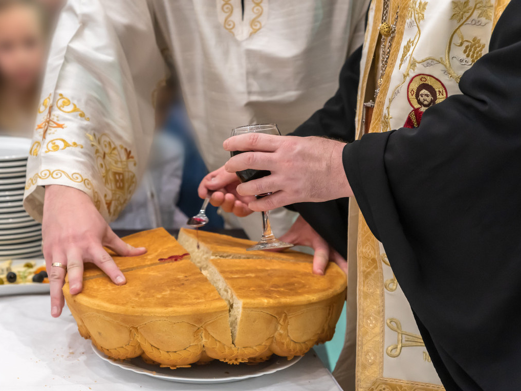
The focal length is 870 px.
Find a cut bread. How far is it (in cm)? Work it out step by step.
Location: (207, 301)
Edge pixels: (67, 303), (342, 301)
Size in pixels = √((342 - 67)² + (303 - 301)²) = 275 px
True size ≈ 37.2 cm
Depth = focal length · true size / size in pixels = 870 · 37.2 / 275 = 117.7 cm
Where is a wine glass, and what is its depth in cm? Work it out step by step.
Location: (255, 175)
Edge pixels: (251, 126), (267, 249)
Size in pixels = √((267 - 251)² + (249 - 126)²) = 124 px
True size ≈ 17.2 cm
Depth = focal length · true size / size in pixels = 870 · 17.2 / 124 = 120.7 cm
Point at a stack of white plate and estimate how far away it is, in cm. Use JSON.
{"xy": [9, 199], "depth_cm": 155.8}
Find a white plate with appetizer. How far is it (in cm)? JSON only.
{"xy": [0, 278], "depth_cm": 143.1}
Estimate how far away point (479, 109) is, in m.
1.025
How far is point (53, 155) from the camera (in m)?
1.385
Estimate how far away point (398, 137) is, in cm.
107.5
